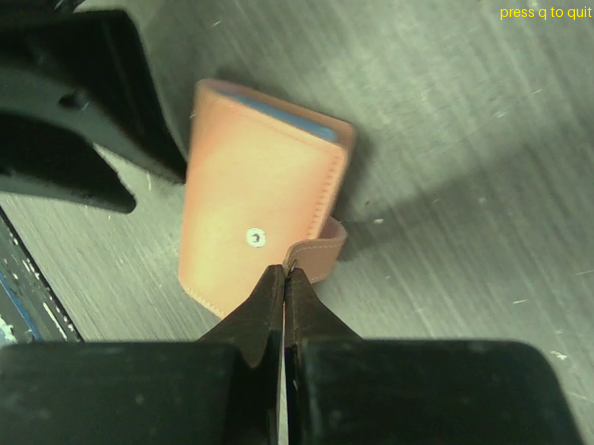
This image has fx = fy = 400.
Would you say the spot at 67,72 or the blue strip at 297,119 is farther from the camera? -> The blue strip at 297,119
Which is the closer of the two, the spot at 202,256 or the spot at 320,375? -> The spot at 320,375
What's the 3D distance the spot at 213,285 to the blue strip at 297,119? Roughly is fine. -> Approximately 93 millimetres
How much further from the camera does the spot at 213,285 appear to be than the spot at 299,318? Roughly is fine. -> Approximately 108 millimetres
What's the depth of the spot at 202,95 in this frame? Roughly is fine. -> Approximately 172 millimetres
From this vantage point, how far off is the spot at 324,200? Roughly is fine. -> Approximately 161 millimetres
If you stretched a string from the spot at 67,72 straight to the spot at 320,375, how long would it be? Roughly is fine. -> Approximately 136 millimetres
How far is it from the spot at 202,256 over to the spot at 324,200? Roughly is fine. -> Approximately 75 millimetres
